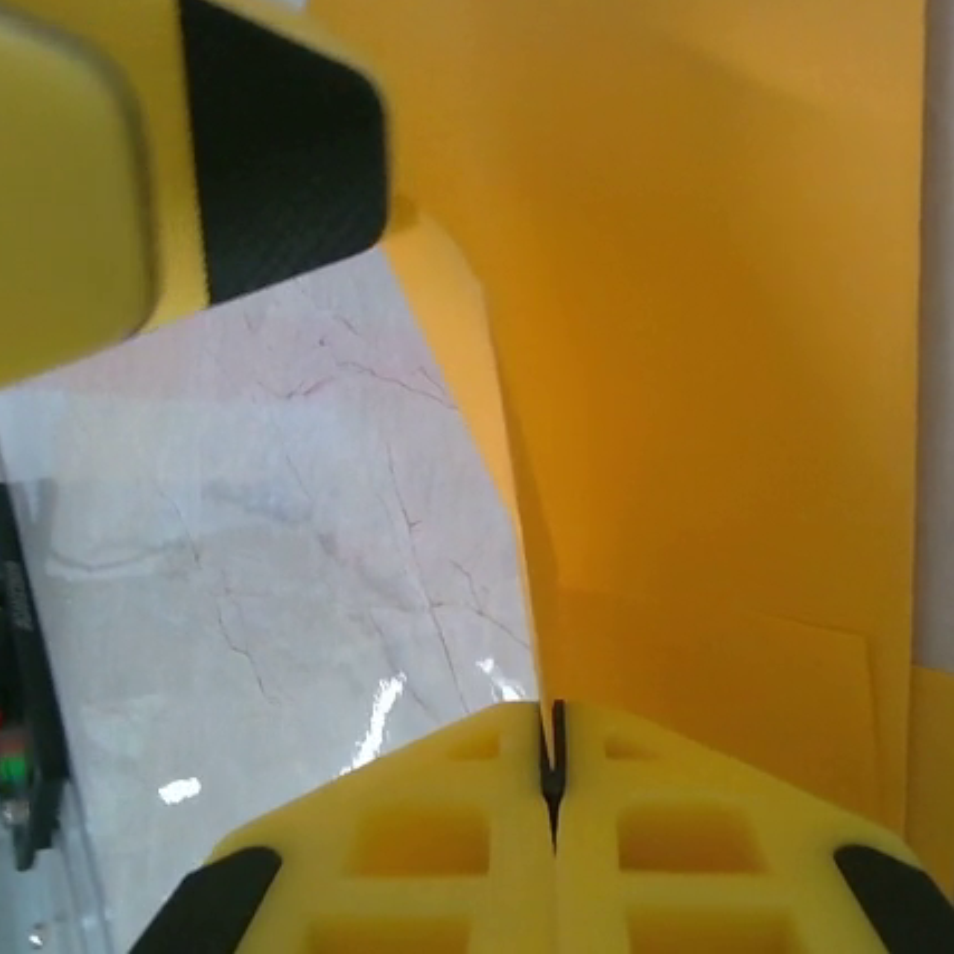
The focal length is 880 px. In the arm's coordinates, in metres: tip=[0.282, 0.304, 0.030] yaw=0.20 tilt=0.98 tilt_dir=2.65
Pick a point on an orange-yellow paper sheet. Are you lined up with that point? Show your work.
Orange-yellow paper sheet: pixel (653, 81)
Where the gripper would land if lowered vertically: (652, 727)
Offset right in the picture ≈ 0.005 m
Offset up in the picture ≈ 0.075 m
Picture right, in the arm's axes = (cos(yaw), sin(yaw)) = (cos(0.20), sin(0.20)) = (0.980, 0.199)
Picture up, in the arm's axes = (-sin(yaw), cos(yaw)) = (-0.199, 0.980)
Move = offset right × picture right + offset up × picture up = 0.005 × (0.980, 0.199) + 0.075 × (-0.199, 0.980) = (-0.010, 0.074) m
Target = tip + move = (0.282, 0.304) + (-0.010, 0.074) = (0.272, 0.378) m
Length of the move = √((-0.010)² + 0.074²) = 0.075 m
Lined up (within 0.02 m)? 0.075 ≥ 0.02, so no
